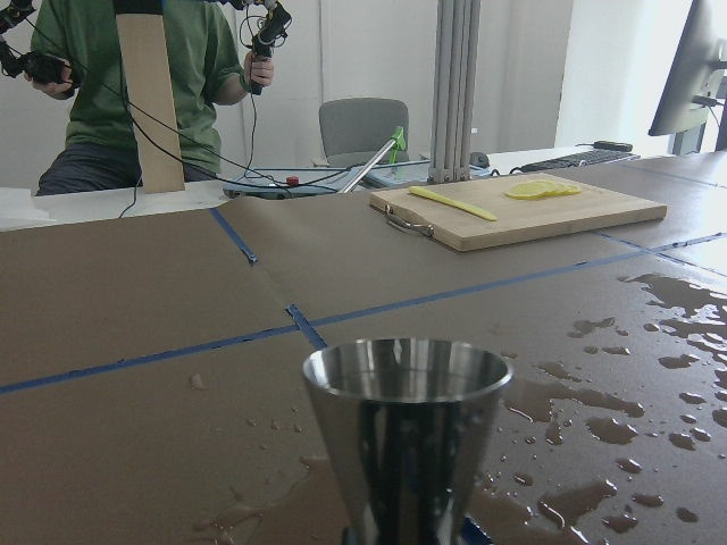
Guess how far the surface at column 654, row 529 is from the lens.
237 millimeters

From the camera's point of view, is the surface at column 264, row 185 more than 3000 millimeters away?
no

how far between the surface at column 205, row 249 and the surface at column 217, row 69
1236 millimeters

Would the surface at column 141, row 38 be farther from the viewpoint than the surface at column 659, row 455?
yes

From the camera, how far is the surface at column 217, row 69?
1634 millimeters

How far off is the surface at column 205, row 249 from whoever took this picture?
594 millimeters

